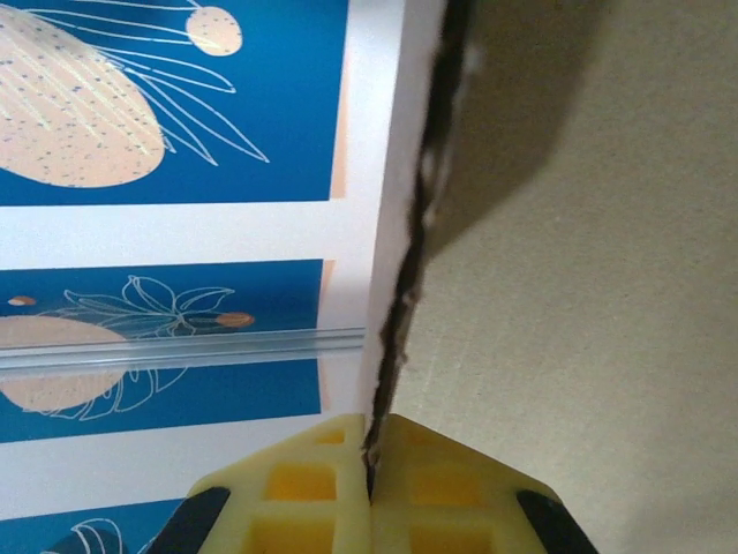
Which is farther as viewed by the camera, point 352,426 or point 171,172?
point 171,172

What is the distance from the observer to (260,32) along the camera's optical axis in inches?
12.00

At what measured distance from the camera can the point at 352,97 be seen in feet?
1.188

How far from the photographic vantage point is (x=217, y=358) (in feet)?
2.586

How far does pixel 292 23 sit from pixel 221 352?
607mm

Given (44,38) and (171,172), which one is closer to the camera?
(44,38)

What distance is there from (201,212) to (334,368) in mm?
427

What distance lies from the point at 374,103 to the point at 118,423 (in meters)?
0.662

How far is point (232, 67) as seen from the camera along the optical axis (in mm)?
326

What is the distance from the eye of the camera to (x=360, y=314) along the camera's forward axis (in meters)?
0.772

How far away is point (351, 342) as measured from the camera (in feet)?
2.699

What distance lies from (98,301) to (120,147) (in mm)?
326

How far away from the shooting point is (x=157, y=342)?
2.515 ft

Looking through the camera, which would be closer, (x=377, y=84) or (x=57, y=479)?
(x=377, y=84)

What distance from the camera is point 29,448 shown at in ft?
2.285

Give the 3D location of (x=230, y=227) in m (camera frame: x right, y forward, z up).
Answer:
(-0.152, 0.504, 0.055)

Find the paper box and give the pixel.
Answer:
(577, 290)

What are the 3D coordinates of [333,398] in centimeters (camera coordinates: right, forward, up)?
(-5.7, 78.9, -21.2)
